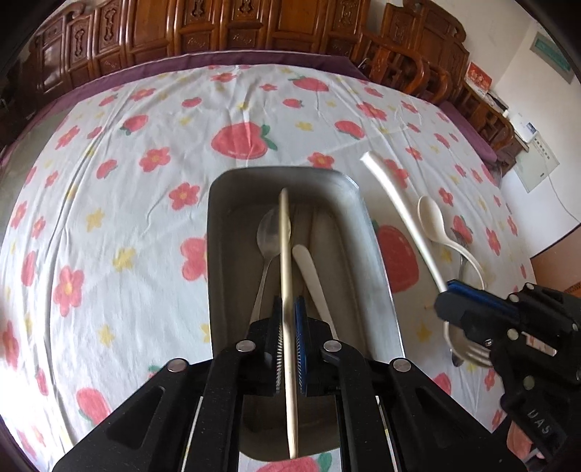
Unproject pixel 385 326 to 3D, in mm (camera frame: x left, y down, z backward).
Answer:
(-71, 59, -148)

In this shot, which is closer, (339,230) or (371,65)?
(339,230)

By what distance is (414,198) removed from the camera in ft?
0.883

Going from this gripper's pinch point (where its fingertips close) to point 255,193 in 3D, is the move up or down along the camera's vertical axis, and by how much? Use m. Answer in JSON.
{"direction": "up", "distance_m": 0.083}

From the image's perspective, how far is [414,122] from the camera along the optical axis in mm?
389

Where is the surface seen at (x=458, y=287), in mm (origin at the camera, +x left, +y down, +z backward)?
(-93, 22, -96)

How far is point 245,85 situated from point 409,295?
0.424 m

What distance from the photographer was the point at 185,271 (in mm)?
179

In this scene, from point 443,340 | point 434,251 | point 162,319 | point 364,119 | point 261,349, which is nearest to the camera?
point 261,349

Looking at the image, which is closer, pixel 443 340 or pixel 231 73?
pixel 443 340

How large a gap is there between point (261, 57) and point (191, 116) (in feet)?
2.285

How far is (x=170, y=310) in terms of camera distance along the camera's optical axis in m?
0.162

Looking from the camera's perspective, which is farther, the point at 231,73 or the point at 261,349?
the point at 231,73

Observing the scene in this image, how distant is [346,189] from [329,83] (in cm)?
36.8

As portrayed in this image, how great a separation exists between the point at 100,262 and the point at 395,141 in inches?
17.81

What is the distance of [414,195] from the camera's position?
0.893 feet

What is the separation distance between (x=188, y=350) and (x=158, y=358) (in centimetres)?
2.9

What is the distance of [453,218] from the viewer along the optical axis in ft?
0.896

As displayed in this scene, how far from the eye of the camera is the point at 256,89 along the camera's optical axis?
0.325 metres

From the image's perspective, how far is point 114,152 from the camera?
8.70 inches

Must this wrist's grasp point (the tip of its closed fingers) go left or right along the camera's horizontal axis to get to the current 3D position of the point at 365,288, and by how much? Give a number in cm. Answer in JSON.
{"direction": "right", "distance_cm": 6.5}

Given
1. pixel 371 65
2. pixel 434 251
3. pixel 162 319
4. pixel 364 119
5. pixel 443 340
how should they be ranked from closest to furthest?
pixel 162 319
pixel 443 340
pixel 434 251
pixel 364 119
pixel 371 65

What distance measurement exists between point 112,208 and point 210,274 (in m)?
0.169

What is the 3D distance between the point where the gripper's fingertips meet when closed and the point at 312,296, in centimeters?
5.4

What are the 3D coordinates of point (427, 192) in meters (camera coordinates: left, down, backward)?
(-0.205, -0.082, -0.283)

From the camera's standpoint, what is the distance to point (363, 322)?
185 millimetres

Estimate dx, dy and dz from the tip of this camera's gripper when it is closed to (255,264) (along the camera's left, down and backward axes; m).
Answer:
(0.030, -0.020, -0.062)
